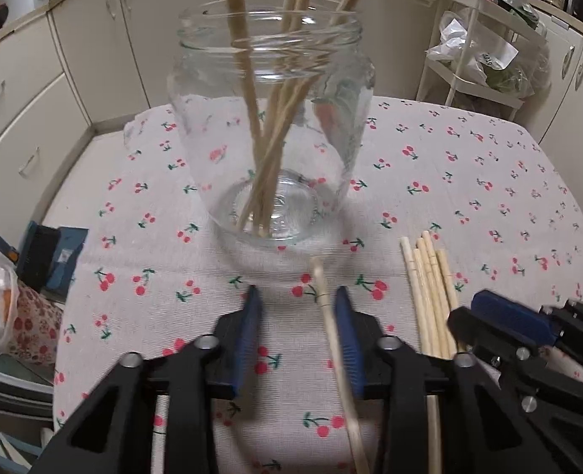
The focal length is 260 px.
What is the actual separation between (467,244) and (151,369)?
7.81 inches

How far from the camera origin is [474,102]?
0.634 meters

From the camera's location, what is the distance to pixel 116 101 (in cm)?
86.7

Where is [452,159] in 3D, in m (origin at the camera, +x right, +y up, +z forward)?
(0.153, 0.073, 0.202)

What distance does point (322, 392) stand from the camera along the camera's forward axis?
0.111 metres

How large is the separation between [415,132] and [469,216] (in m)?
0.103

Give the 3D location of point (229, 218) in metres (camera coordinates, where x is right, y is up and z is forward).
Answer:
(-0.034, 0.010, 0.138)

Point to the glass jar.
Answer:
(271, 131)

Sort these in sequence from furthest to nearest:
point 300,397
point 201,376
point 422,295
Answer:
point 422,295 → point 300,397 → point 201,376

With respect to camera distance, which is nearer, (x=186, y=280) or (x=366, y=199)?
(x=186, y=280)

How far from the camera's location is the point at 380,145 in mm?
208

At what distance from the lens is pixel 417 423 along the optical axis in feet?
0.154

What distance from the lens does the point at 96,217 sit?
0.528ft

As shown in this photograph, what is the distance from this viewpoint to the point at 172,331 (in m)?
0.124

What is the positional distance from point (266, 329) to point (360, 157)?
0.494ft

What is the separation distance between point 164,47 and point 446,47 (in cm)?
99.4

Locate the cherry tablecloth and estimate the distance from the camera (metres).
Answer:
[485, 173], 0.194 metres

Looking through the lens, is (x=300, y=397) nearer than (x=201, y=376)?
No

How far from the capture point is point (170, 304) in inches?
5.21
